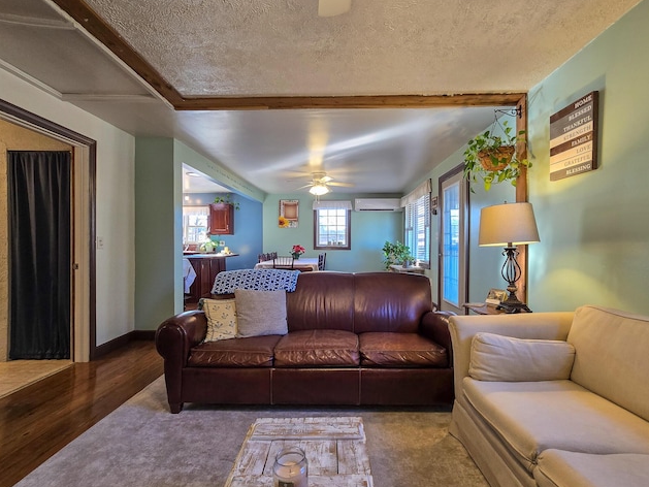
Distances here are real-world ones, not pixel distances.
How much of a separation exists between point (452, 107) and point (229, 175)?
12.7 ft

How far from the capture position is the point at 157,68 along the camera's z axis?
244 centimetres

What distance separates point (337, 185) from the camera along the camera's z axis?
6.52 metres

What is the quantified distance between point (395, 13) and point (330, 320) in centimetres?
218

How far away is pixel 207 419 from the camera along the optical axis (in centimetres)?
218

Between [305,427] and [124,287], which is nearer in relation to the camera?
[305,427]

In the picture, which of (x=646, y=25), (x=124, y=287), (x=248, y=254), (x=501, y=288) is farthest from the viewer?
(x=248, y=254)

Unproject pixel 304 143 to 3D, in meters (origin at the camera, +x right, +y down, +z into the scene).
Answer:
(-0.24, -1.22, 4.10)

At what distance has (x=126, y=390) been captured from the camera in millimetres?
2623

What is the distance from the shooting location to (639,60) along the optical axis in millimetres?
1755

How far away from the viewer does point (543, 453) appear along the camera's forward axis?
1121mm

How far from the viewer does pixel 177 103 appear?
9.83 feet

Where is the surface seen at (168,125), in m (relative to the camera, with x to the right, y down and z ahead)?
(-1.61, -1.23, 3.47)

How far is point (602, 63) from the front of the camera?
2.00 m

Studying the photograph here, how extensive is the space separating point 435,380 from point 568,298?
1.08m

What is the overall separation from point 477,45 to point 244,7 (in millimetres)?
1446

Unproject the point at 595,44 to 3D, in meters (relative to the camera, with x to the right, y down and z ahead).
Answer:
(1.67, -1.22, 2.05)

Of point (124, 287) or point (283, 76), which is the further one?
point (124, 287)

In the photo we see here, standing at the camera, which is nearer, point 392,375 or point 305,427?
point 305,427

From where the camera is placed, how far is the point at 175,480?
1.61 metres

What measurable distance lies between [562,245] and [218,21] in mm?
2652

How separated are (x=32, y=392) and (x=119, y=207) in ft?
6.38

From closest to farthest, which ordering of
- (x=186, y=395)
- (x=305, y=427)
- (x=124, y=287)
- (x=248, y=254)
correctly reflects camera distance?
(x=305, y=427) → (x=186, y=395) → (x=124, y=287) → (x=248, y=254)
